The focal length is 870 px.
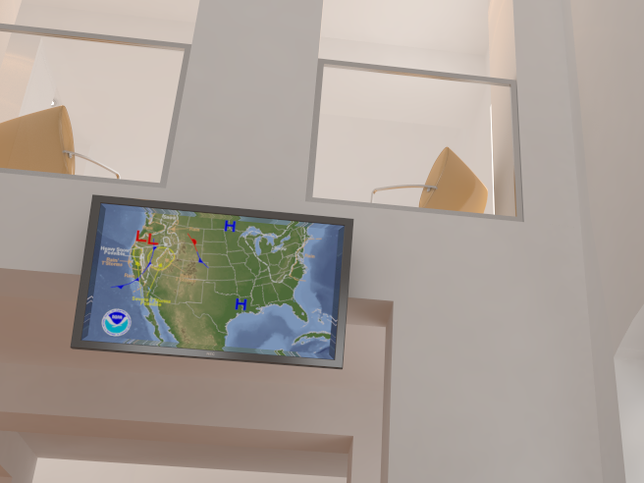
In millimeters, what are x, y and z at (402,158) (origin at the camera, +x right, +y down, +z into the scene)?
(498, -507, 5336)

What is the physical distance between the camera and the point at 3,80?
5.43m

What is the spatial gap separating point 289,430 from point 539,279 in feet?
9.23

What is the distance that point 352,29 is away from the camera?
340 inches

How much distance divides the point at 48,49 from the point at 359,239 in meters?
2.30

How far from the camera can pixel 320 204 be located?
16.7 ft

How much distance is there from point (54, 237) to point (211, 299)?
984 mm

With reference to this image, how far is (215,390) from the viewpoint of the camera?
7062mm

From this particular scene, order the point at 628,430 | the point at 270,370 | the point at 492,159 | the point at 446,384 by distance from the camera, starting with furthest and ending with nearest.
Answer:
the point at 270,370, the point at 492,159, the point at 446,384, the point at 628,430

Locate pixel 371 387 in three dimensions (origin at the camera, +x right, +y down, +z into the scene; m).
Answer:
(0.41, 1.19, 7.08)

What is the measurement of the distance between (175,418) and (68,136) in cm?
263

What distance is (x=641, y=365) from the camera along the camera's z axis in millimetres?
4370

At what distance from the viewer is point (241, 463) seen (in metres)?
9.23

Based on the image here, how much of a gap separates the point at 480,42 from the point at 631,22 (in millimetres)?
4119

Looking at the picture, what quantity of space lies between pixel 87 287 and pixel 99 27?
4.73 m

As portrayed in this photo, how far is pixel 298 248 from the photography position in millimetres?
4697

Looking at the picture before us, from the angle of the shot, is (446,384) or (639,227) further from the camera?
(446,384)

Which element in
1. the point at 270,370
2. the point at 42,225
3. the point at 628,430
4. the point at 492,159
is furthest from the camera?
the point at 270,370

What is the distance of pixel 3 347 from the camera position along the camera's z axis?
6796 mm

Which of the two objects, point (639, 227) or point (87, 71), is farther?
point (87, 71)

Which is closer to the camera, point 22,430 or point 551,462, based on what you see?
point 551,462

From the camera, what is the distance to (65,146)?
17.1 ft

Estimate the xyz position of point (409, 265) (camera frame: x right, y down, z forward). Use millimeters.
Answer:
(501, 137, 4938)
